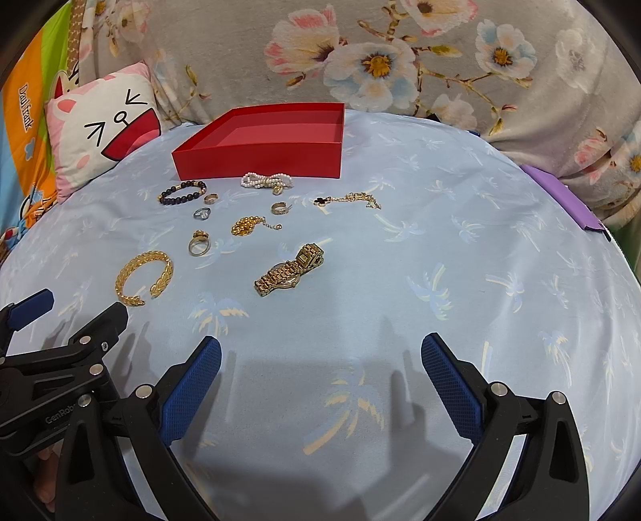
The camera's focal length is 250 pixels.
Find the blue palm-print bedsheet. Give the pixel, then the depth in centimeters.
(441,249), 20.6 cm

